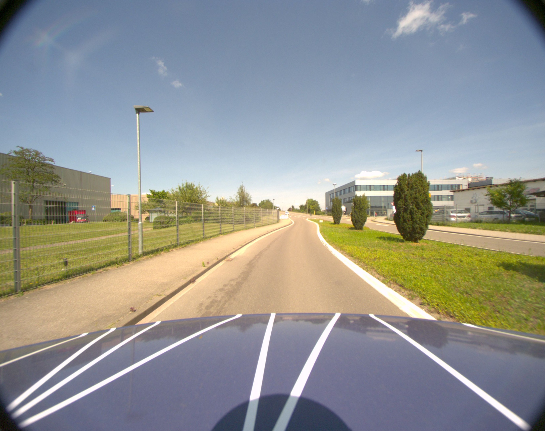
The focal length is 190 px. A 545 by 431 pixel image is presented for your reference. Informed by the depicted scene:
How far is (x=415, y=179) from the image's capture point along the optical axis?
8469 mm

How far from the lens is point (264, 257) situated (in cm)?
768

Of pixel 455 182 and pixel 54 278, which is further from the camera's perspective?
pixel 455 182

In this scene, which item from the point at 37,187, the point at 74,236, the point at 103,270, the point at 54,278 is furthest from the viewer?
the point at 37,187

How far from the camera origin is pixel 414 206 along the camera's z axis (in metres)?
8.16

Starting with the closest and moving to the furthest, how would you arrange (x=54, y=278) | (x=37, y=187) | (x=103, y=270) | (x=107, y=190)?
1. (x=54, y=278)
2. (x=103, y=270)
3. (x=37, y=187)
4. (x=107, y=190)

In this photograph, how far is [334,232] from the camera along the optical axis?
15873mm

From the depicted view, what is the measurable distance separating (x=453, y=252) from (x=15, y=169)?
5889 centimetres

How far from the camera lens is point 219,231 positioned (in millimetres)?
15431

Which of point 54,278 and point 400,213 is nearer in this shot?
point 54,278

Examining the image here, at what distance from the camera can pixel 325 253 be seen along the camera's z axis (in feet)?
27.5

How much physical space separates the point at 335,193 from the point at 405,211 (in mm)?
52123

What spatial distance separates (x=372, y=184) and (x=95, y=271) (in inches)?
3354

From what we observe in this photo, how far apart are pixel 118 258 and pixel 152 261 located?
101 cm

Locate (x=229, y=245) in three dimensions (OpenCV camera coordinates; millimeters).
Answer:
(-2299, 1474, 10058)

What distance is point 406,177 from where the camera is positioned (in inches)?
344

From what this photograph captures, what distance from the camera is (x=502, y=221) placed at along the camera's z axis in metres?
14.9

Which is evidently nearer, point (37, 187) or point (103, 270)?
point (103, 270)

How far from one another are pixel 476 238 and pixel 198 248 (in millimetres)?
15888

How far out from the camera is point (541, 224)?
51.4 ft

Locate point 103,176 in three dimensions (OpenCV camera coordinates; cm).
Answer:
(-4491, -1095, 5045)

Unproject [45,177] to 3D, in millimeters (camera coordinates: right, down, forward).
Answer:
(-38143, -6677, 32049)

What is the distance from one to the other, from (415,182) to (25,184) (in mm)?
50790
